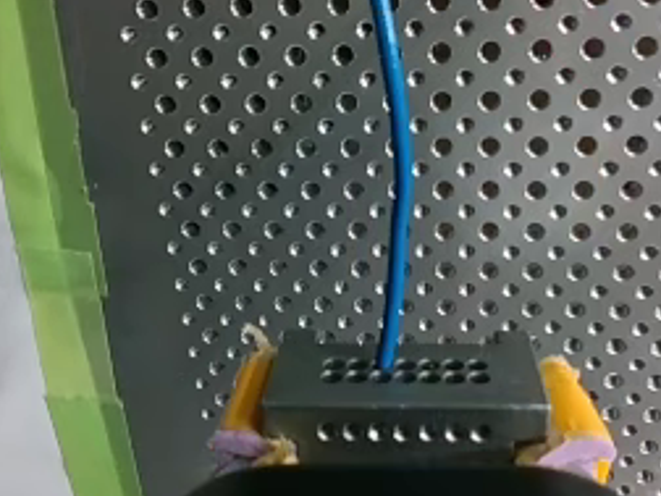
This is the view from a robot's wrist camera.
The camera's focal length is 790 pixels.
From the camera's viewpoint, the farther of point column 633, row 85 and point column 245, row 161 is point column 245, row 161.
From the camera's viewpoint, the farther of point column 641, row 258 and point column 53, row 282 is point column 53, row 282.
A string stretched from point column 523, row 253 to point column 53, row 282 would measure 23 cm.
